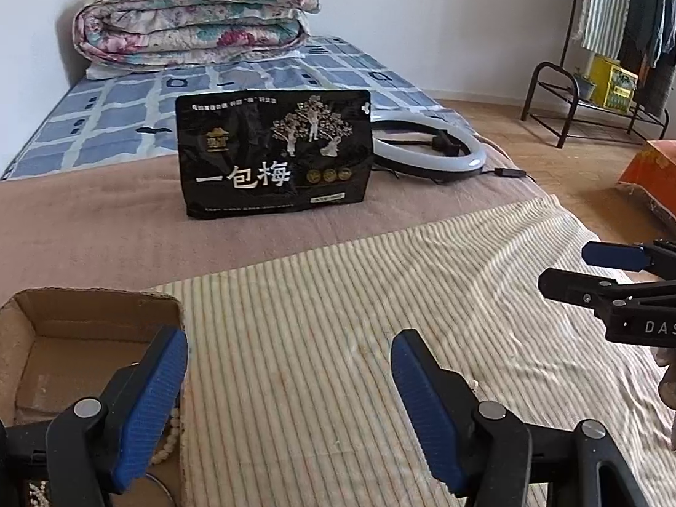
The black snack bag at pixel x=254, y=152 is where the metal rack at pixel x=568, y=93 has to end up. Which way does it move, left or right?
left
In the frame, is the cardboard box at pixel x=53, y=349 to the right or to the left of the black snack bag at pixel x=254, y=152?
left
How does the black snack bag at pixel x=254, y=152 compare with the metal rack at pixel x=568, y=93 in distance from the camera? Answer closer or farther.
closer
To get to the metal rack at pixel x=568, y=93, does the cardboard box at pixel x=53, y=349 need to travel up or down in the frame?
up
